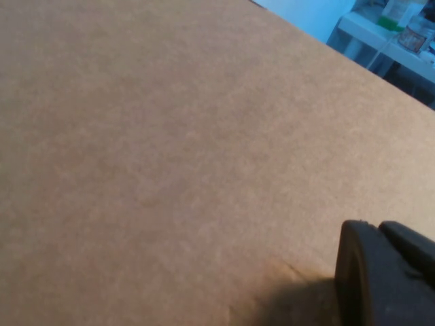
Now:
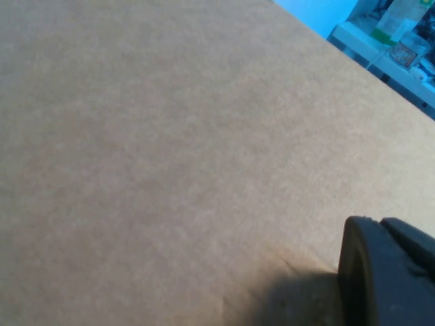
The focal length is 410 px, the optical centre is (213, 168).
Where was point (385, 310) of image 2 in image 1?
on the gripper
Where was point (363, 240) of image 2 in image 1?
on the gripper
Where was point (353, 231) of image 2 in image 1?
on the gripper
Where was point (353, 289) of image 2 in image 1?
on the gripper
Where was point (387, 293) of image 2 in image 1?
on the gripper
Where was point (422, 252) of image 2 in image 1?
on the gripper
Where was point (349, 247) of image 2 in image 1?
on the gripper
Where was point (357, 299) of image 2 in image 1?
on the gripper
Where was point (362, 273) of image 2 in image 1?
on the gripper
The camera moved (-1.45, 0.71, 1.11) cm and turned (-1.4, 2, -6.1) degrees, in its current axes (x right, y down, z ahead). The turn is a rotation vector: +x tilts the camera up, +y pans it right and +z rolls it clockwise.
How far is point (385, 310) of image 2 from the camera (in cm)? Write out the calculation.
Same point in image 1: it moves with the camera, so can't triangulate
Estimated depth ~ 7.4 cm
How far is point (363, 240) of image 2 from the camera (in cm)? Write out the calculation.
Same point in image 1: it moves with the camera, so can't triangulate
Estimated depth ~ 10.3 cm
